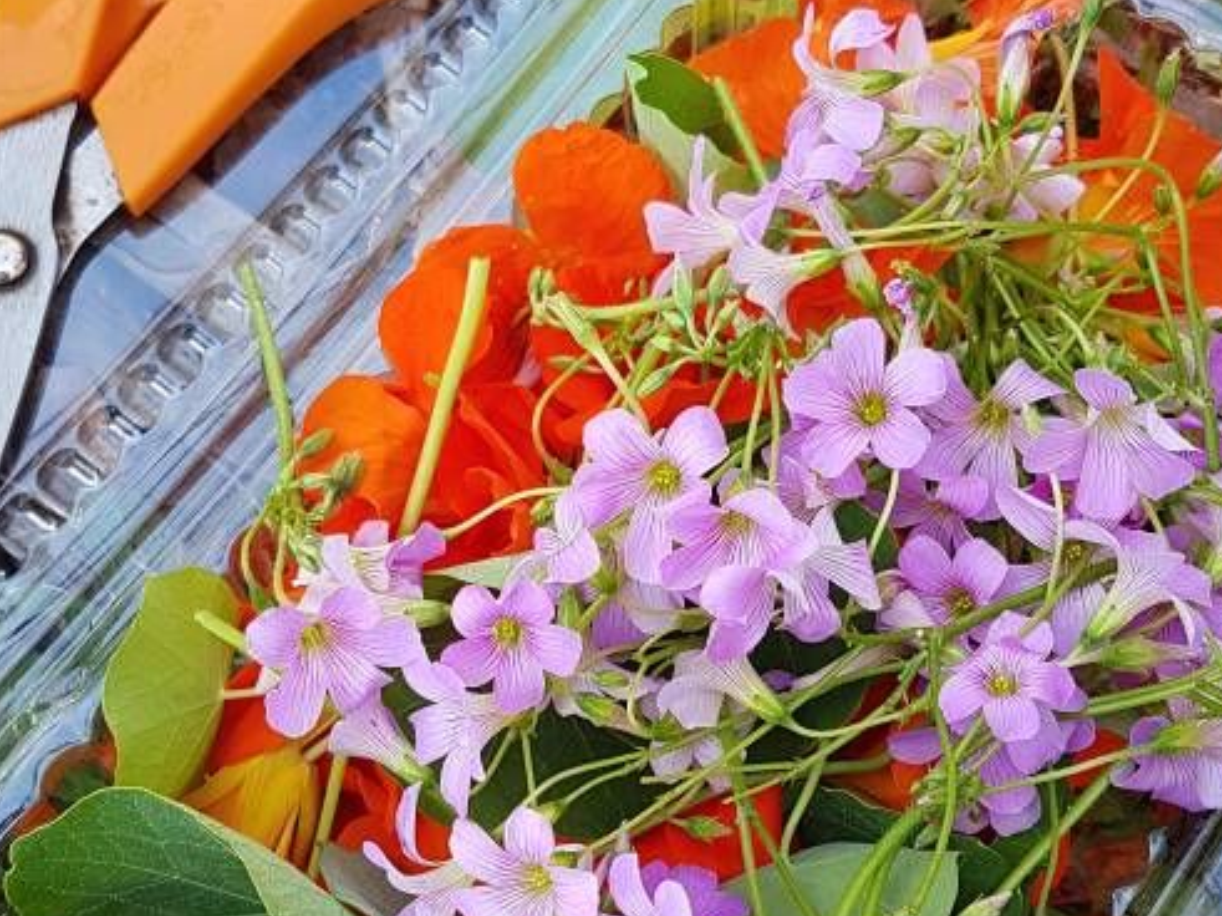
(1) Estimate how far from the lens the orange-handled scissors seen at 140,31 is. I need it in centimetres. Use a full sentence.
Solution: Looking through the camera, the orange-handled scissors seen at 140,31 is about 43.7 centimetres away.
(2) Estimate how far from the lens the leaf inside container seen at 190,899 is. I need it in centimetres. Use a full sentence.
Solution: Looking through the camera, the leaf inside container seen at 190,899 is about 36.4 centimetres away.
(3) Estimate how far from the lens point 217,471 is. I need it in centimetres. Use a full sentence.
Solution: Looking through the camera, point 217,471 is about 43.1 centimetres away.
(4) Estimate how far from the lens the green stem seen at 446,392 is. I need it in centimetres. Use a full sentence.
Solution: Looking through the camera, the green stem seen at 446,392 is about 36.9 centimetres away.
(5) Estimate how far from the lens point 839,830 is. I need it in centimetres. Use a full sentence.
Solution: Looking through the camera, point 839,830 is about 37.3 centimetres away.
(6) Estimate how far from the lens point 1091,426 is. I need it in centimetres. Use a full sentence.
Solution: Looking through the camera, point 1091,426 is about 35.1 centimetres away.
